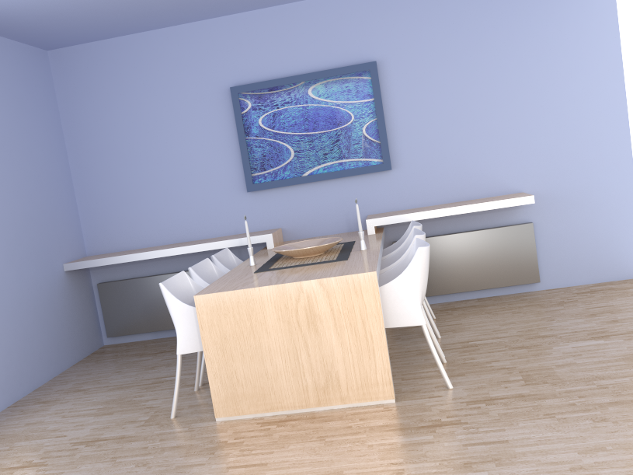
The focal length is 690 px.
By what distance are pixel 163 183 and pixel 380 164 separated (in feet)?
6.33

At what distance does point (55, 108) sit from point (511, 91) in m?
3.93

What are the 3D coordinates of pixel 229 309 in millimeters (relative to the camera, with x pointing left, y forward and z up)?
(473, 3729, -393)

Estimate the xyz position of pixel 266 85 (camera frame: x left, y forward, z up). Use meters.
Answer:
(0.42, 5.83, 1.28)

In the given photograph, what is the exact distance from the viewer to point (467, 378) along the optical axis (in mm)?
3900

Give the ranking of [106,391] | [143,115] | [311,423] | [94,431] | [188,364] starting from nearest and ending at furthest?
[311,423] → [94,431] → [106,391] → [188,364] → [143,115]

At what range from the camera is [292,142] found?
5.86m

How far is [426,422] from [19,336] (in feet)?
10.5

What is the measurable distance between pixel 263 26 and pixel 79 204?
2.28 m

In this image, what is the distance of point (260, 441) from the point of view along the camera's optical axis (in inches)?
135

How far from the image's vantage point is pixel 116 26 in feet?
18.4

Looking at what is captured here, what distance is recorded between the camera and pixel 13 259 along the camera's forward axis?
5086 millimetres

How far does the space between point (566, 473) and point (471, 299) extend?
130 inches

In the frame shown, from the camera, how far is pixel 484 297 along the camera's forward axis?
232 inches

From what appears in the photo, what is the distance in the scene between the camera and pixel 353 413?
361 centimetres

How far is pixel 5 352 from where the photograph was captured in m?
4.82

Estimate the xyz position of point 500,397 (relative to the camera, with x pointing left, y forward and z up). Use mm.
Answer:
(-940, 3524, -818)

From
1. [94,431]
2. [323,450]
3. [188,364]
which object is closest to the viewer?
[323,450]

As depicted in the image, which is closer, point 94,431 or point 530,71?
point 94,431

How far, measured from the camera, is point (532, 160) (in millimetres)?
5723

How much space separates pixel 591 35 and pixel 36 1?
4.19 m

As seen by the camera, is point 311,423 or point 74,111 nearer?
point 311,423

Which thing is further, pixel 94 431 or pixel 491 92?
pixel 491 92
